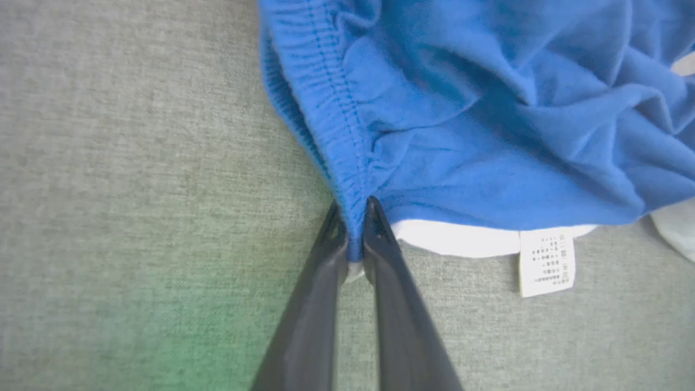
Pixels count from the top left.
Q1. depth from camera for point <501, 285>
(1) 11.2 centimetres (2) 21.2 centimetres
A1. (1) 11.2 centimetres

Q2. Any idea how far the elastic waistband seen at <332, 108> is from point <251, 226>?
(1) 4.8 centimetres (2) 3.4 centimetres
A2. (1) 4.8 centimetres

Q3. Which one is closer to the lens, point <188, 212> or point <459, 355>, in this image?
(1) point <459, 355> (2) point <188, 212>
A3. (2) point <188, 212>

Q4. What's the distance from my viewpoint to the elastic waistband seen at <332, 108>?
(1) 5.3 centimetres (2) 9.0 centimetres (3) 26.3 centimetres (4) 15.4 centimetres
A4. (2) 9.0 centimetres

Q5. Tell me which of point <616, 201> and point <141, 24> sits nearer to the lens.
(1) point <141, 24> (2) point <616, 201>
A5. (1) point <141, 24>

